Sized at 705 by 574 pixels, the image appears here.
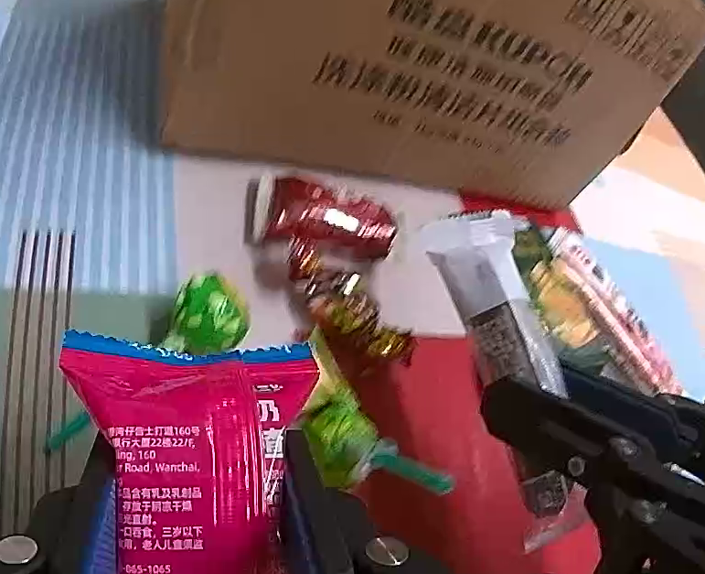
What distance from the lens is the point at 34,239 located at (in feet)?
0.569

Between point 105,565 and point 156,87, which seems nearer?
point 105,565

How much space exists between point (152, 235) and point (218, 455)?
116 millimetres

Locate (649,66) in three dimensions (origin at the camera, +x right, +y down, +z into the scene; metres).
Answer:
(0.143, -0.098, 0.220)

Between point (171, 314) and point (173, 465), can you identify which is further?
point (171, 314)

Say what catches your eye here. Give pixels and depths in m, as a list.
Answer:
- pink packet [198,497]: 0.098 m

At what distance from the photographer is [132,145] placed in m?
0.213

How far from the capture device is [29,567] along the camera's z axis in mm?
64

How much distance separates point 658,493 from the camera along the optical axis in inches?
4.31

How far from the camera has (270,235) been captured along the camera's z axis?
21.0cm

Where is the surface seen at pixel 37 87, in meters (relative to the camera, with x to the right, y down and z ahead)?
(-0.135, -0.092, 0.210)

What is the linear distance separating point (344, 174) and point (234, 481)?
17.6 cm

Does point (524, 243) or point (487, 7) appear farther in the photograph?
point (524, 243)

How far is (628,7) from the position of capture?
0.190 meters

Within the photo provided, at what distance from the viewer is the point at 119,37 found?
9.82 inches

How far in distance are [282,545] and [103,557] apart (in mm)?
36

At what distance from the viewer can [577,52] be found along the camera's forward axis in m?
0.208

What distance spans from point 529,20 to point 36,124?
0.202m
